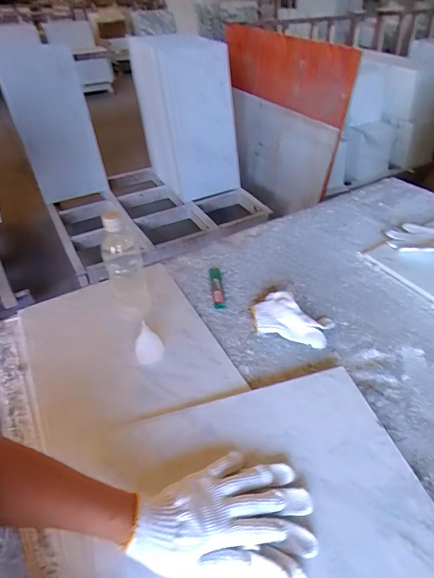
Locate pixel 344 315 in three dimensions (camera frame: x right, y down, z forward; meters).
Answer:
(0.246, 0.052, 0.700)

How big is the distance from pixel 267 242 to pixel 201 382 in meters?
0.422

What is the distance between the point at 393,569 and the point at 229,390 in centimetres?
28.2

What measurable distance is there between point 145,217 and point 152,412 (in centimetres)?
186.9

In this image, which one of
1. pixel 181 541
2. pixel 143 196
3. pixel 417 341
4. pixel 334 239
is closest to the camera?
pixel 181 541

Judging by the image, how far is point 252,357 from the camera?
0.631 meters

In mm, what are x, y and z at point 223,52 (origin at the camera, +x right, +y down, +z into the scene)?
(33, -1169, 1790)

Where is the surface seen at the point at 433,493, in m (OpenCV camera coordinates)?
(0.279, 0.264, 0.467)

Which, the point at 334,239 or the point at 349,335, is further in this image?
the point at 334,239

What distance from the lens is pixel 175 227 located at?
232.7cm

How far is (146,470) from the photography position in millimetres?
472

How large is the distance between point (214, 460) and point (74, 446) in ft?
0.658

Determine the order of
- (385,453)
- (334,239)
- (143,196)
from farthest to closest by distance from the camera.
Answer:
(143,196)
(334,239)
(385,453)

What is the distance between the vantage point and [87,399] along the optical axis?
566mm

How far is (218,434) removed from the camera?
51.0cm

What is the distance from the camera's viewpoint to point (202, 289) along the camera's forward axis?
75.8 centimetres

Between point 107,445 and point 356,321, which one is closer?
point 107,445

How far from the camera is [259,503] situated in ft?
1.381

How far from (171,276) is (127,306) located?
145mm

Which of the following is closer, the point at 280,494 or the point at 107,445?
the point at 280,494

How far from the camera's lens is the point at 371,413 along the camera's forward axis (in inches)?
20.73

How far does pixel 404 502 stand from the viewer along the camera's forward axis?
1.451 feet

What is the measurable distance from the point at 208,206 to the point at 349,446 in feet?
6.841
